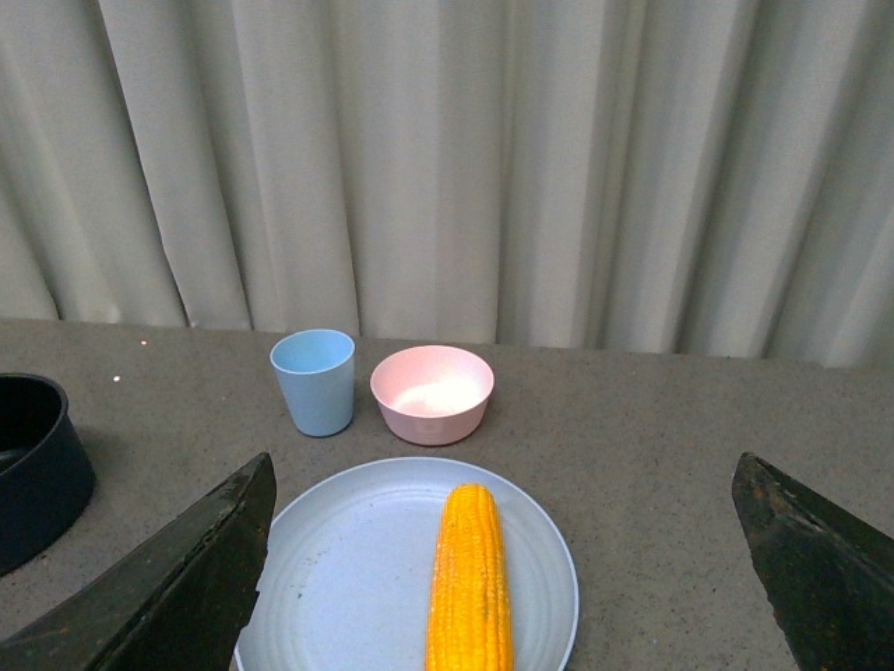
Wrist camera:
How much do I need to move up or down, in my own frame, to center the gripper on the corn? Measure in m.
down by 0.229

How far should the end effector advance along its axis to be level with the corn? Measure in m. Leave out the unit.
0.123

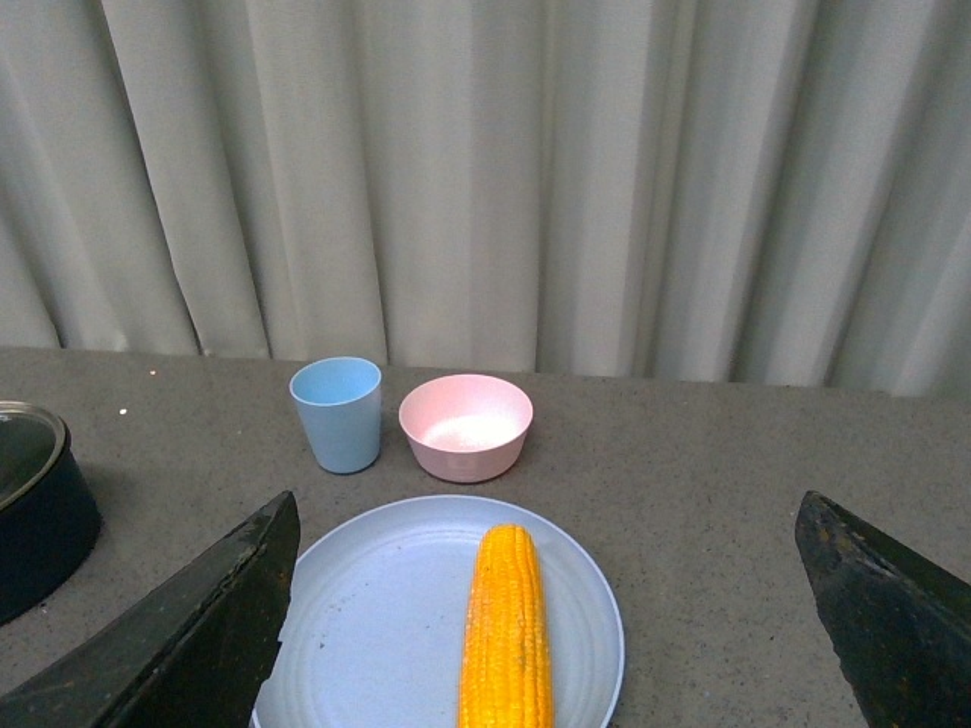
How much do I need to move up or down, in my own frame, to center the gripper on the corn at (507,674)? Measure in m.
down by 0.230

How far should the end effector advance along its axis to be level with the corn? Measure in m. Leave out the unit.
0.121

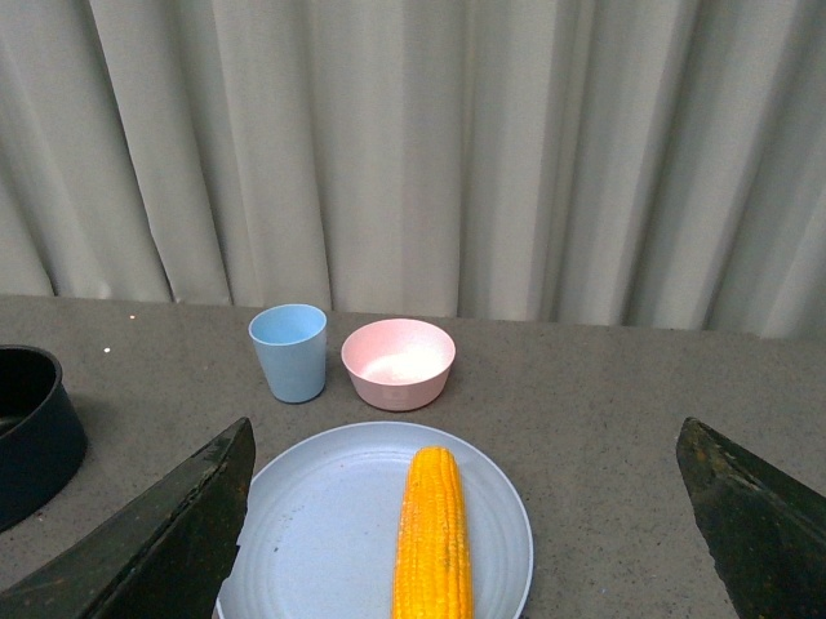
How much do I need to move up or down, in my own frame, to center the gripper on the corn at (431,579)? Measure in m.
down by 0.230

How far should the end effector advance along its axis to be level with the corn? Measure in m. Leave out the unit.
0.116

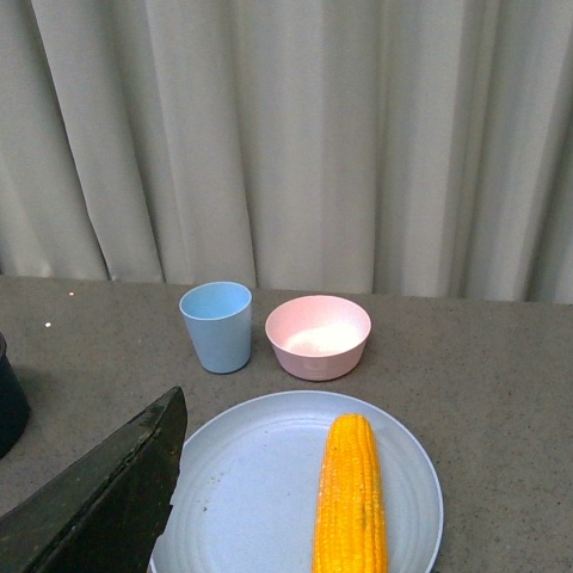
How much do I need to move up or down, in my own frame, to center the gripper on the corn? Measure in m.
down by 0.230

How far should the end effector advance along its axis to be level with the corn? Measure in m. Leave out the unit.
0.120

